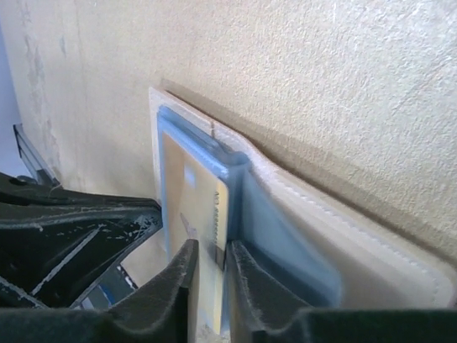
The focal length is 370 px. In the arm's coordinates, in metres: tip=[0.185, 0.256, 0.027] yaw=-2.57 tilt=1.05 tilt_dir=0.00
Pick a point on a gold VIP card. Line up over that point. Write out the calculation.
Gold VIP card: pixel (195, 201)
Spot straight below the gripper: (217, 243)
Error right in the image ≈ -0.017 m
Error up in the image ≈ 0.013 m
Image right, in the arm's axes = (cos(yaw), sin(yaw)) = (cos(-2.57), sin(-2.57)) = (-0.841, -0.541)
Image up, in the arm's axes = (-sin(yaw), cos(yaw)) = (0.541, -0.841)
Move = error right · image right + error up · image up = -0.017 · (-0.841, -0.541) + 0.013 · (0.541, -0.841) = (0.021, -0.002) m
New position = tip + move = (0.185, 0.256) + (0.021, -0.002) = (0.206, 0.254) m
Length of the move = √(0.021² + (-0.002)²) = 0.021 m
Lined up before the move (within 0.02 m)? 0.021 ≥ 0.02, so no
